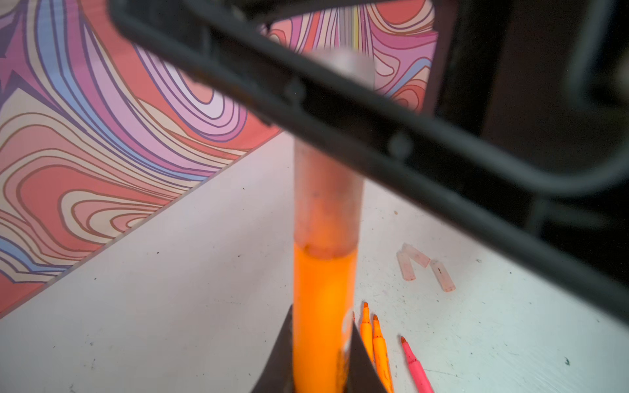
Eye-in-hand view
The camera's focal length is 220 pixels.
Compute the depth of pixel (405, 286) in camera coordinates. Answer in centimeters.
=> 31.8 centimeters
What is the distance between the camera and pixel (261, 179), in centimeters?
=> 50.4 centimeters
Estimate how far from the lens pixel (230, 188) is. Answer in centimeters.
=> 49.8 centimeters
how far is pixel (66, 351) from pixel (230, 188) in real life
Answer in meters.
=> 0.331 meters
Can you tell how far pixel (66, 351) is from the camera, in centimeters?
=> 31.5 centimeters
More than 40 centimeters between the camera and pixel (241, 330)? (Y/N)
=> N
